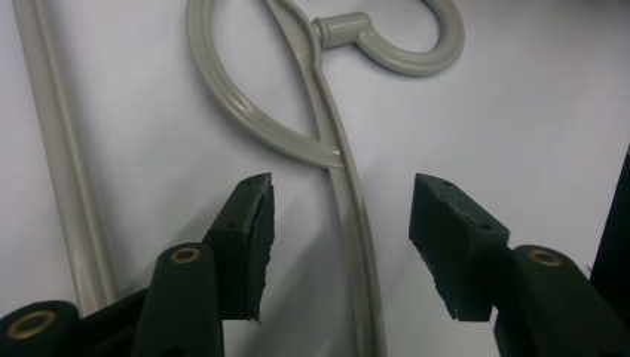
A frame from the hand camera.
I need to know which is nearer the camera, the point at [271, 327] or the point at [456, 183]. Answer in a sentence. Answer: Looking at the point at [271, 327] and the point at [456, 183], the camera sits closer to the point at [271, 327].
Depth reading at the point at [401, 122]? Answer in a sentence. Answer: The depth at the point at [401, 122] is 6.0 inches.
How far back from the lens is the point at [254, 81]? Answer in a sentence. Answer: The camera sees the point at [254, 81] at a depth of 5.7 inches.
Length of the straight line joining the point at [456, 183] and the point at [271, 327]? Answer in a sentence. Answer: The straight-line distance between the point at [456, 183] and the point at [271, 327] is 3.9 inches.
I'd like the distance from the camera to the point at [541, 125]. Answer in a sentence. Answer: The photo places the point at [541, 125] at a depth of 6.5 inches.
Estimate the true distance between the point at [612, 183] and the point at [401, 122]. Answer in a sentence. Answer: Between the point at [612, 183] and the point at [401, 122], the distance is 4.4 inches.
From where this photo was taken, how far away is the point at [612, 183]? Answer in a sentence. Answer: Relative to the camera, the point at [612, 183] sits at a depth of 6.3 inches.
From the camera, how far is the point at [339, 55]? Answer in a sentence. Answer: The point at [339, 55] lies at roughly 6.2 inches from the camera.
